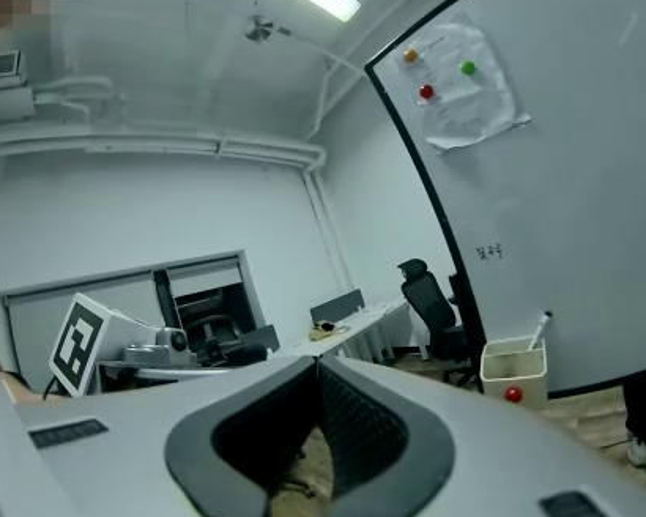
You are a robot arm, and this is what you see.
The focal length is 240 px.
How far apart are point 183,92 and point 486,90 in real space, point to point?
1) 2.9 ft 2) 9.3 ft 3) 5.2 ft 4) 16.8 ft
2)
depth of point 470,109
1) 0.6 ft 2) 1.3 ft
2)
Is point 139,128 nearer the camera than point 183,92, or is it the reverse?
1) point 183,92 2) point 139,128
2)
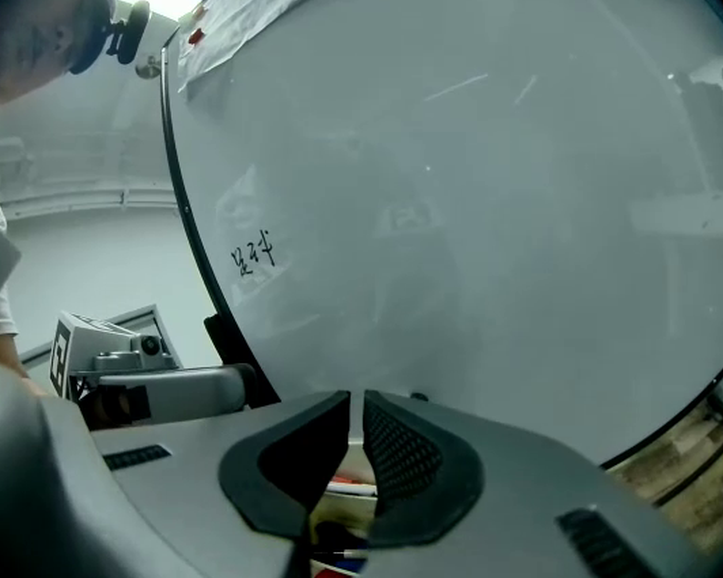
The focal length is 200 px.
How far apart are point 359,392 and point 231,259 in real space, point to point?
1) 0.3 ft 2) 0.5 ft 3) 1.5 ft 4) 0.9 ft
2)
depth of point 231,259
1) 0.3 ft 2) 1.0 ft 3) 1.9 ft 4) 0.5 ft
4)
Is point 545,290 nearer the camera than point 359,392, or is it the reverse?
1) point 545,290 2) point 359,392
1)
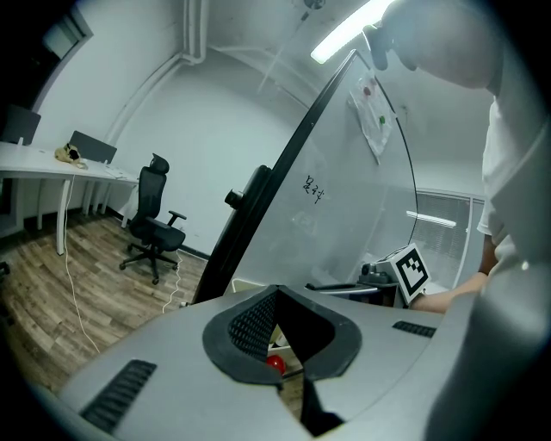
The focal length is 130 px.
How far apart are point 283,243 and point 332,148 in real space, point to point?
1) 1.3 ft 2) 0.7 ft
2)
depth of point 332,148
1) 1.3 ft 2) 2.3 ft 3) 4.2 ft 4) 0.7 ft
4)
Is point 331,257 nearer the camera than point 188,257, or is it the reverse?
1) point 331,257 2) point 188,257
1)
